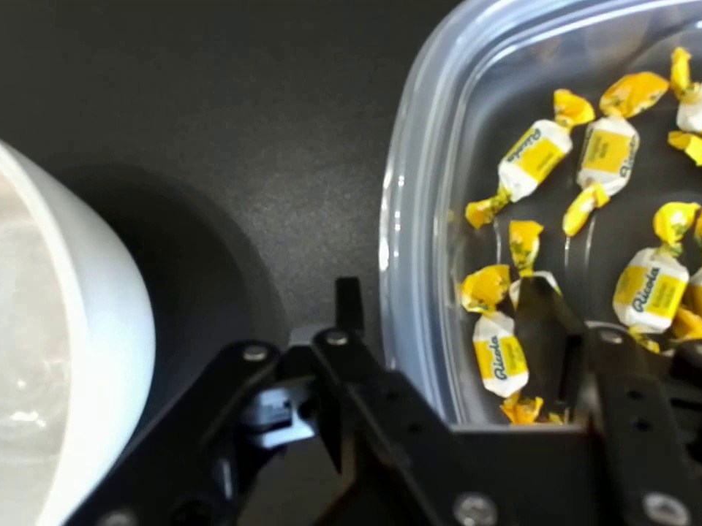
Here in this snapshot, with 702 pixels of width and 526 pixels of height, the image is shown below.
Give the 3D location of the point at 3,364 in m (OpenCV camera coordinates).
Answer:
(-0.144, 0.042, 0.222)

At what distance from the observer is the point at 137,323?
0.181 m

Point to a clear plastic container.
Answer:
(412, 183)

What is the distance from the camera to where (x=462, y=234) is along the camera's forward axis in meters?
0.183

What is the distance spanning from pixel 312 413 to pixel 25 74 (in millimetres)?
215

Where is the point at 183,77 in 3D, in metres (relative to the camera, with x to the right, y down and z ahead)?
(-0.069, -0.077, 0.221)

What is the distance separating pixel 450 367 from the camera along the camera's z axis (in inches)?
6.76

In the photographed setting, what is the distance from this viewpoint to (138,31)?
0.226 meters

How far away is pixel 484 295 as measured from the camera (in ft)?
0.591

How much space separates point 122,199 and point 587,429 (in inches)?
7.77

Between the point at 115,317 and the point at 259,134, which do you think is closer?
the point at 115,317

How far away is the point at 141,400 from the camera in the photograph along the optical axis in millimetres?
188

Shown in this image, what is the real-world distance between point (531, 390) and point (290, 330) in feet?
0.295

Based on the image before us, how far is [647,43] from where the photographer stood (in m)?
0.166

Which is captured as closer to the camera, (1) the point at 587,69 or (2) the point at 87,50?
(1) the point at 587,69

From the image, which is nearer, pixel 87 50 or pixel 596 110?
pixel 596 110

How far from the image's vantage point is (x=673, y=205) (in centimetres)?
16.5

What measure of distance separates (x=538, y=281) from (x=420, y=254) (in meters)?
0.037
